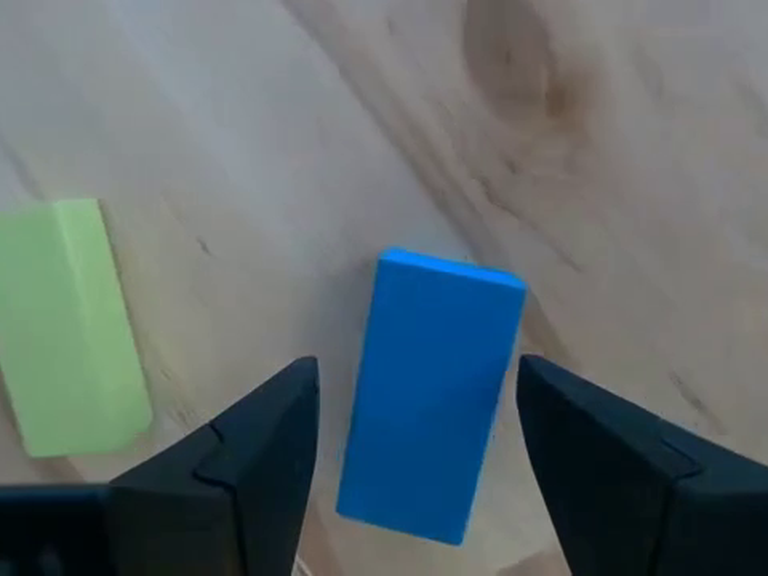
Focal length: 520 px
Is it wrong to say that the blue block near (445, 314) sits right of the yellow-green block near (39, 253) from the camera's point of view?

no

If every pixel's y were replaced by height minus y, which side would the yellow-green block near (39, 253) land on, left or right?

left

